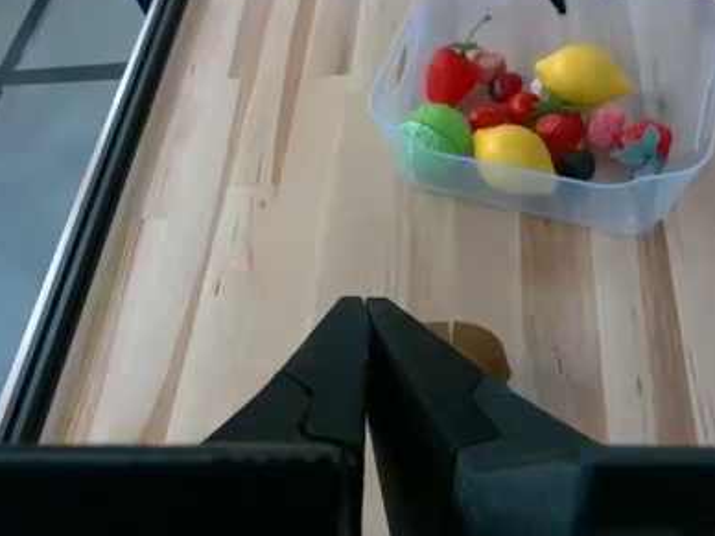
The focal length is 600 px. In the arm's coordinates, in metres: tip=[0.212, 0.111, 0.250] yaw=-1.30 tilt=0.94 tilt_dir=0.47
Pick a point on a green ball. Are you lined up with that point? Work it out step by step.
Green ball: at (435, 135)
Spot straight below the gripper: (465, 508)
Error right in the picture: about 0.011 m (measured parallel to the ground, though from here the point appears left of the landing spot)
Error up in the picture: about 0.228 m
Picture right, in the arm's axes = (cos(yaw), sin(yaw)) = (cos(-1.30), sin(-1.30)) = (0.267, -0.964)
Picture up, in the arm's axes = (-sin(yaw), cos(yaw)) = (0.964, 0.267)
Move = error right * picture right + error up * picture up = 0.011 * (0.267, -0.964) + 0.228 * (0.964, 0.267) = (0.223, 0.050) m
Target = tip + move = (0.212, 0.111) + (0.223, 0.050) = (0.435, 0.161) m
Distance to move = sqrt(0.223^2 + 0.050^2) = 0.229 m
Lined up (within 0.02 m)? 0.229 >= 0.02, so no
